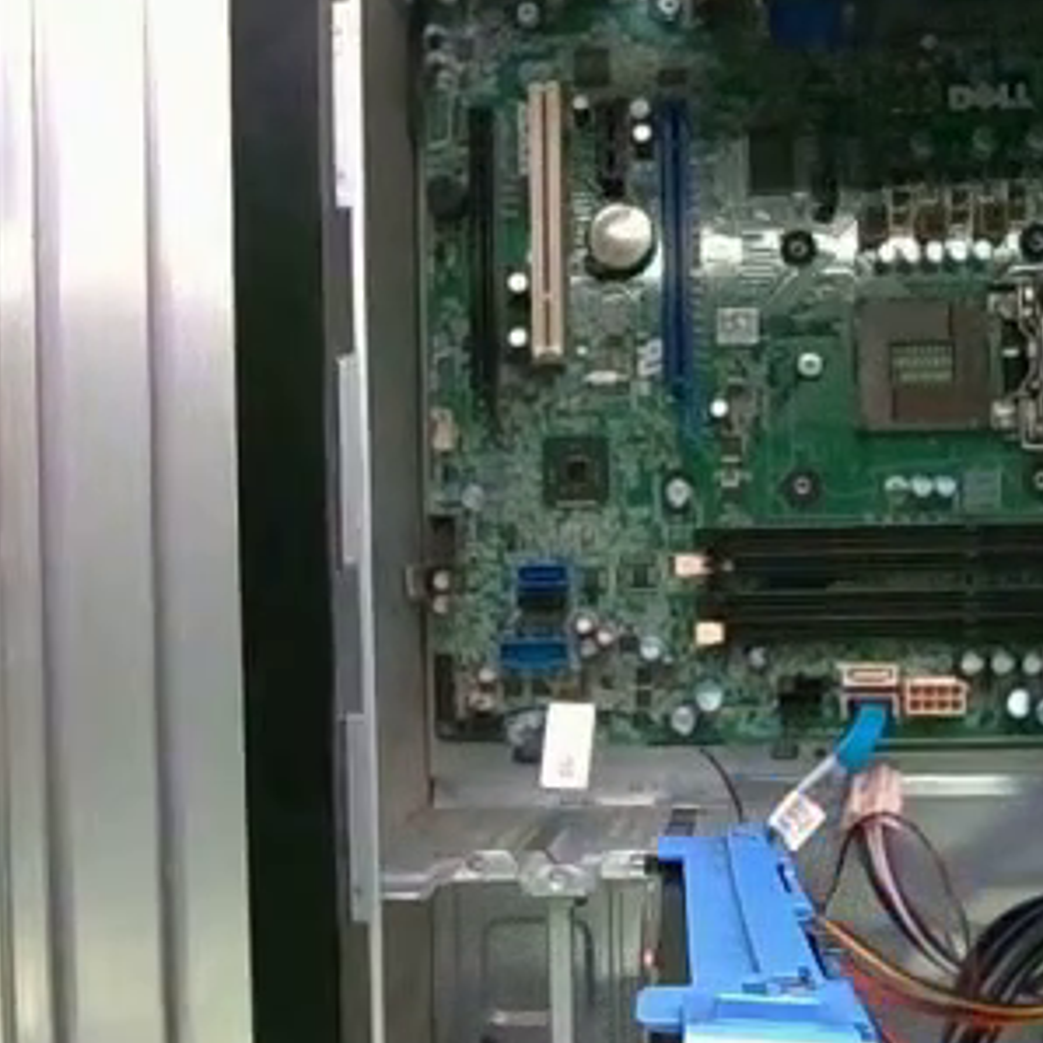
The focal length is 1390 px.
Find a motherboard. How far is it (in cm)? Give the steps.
Location: (824, 348)
Edges: (826, 47), (826, 722)
Span in the image = 722 - 47 = 675 px
Physical span ≈ 21.5 cm
Distance = focal length × physical span / span in the image = 1390 × 21.5 / 675 = 44.3 cm
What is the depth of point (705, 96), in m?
0.441
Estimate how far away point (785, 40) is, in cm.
43.8
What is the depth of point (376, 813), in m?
0.299
